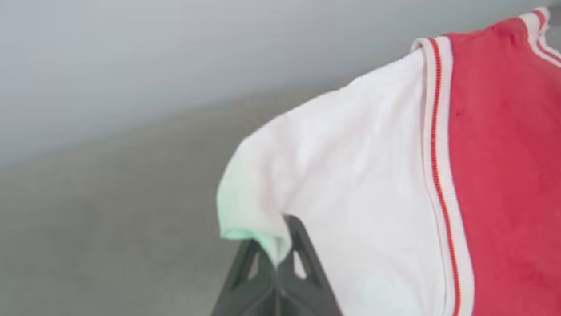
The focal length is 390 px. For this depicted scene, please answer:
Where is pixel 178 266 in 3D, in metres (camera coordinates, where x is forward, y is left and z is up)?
(0.276, 0.072, -0.077)

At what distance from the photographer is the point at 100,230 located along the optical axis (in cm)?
28.7

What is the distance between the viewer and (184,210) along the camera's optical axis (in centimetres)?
29.3

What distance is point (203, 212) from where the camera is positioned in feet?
0.961

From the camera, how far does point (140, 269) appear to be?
10.83 inches

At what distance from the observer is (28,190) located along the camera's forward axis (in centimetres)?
30.1

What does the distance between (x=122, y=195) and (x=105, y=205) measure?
1.4 centimetres

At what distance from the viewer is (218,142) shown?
1.046 ft

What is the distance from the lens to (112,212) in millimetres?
292

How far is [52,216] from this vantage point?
291mm

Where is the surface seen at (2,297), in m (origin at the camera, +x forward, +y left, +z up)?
(0.268, 0.195, -0.098)

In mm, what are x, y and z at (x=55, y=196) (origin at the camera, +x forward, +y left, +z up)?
(298, 173, -29)

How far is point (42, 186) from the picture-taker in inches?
11.88
